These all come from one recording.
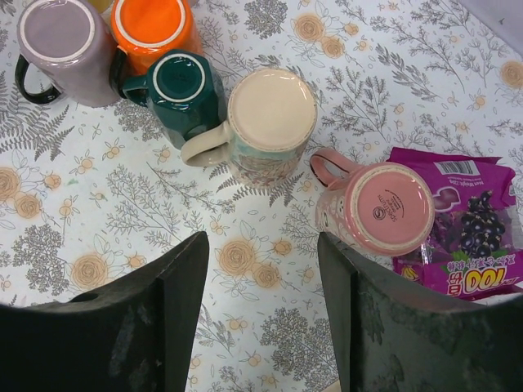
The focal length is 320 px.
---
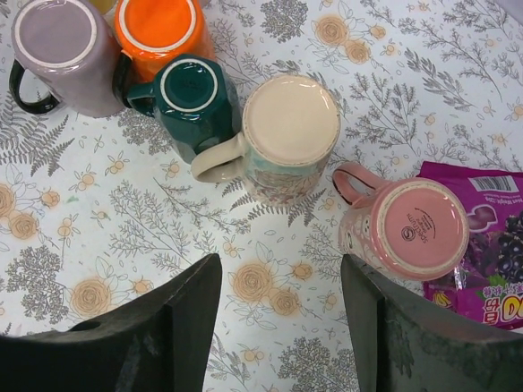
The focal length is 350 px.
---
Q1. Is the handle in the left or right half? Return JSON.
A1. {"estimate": "left"}

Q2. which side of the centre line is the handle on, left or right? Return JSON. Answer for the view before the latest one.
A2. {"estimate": "left"}

